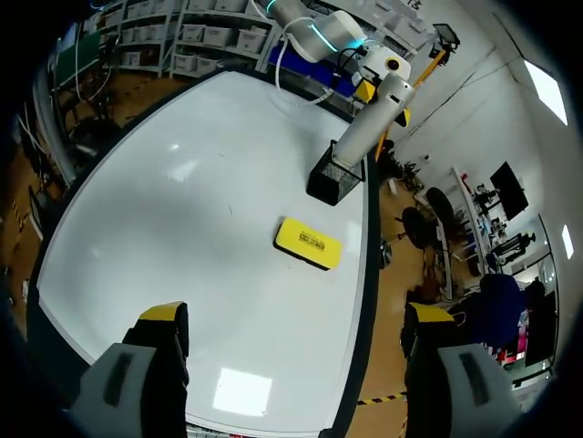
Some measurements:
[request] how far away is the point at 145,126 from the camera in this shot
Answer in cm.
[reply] about 29.2 centimetres
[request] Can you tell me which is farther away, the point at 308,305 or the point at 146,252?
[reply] the point at 308,305
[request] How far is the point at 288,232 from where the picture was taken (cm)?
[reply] about 30.3 centimetres
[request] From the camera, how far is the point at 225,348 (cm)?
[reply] about 20.7 centimetres
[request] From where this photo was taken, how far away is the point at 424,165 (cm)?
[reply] about 236.8 centimetres
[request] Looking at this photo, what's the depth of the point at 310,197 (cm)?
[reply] about 38.5 centimetres
